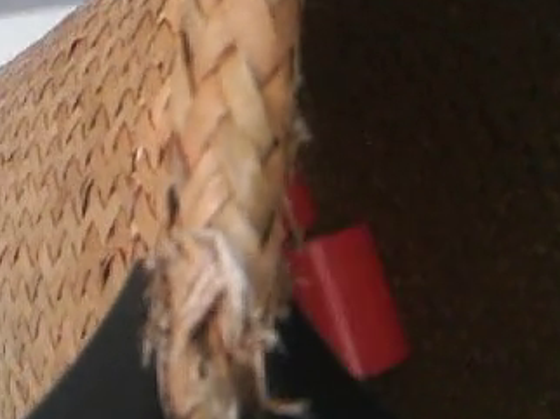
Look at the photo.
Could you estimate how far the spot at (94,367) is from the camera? That's 8.8cm.
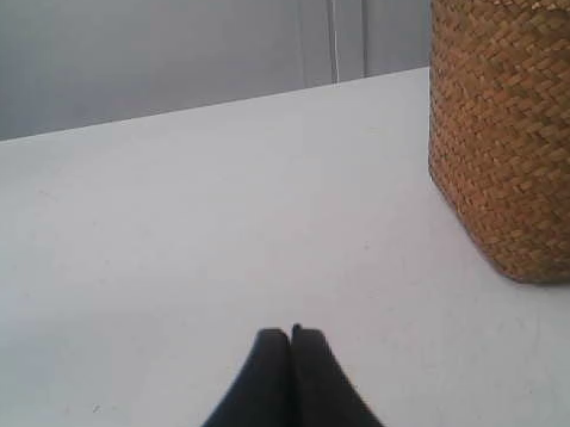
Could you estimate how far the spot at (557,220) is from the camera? That's 33.2cm.
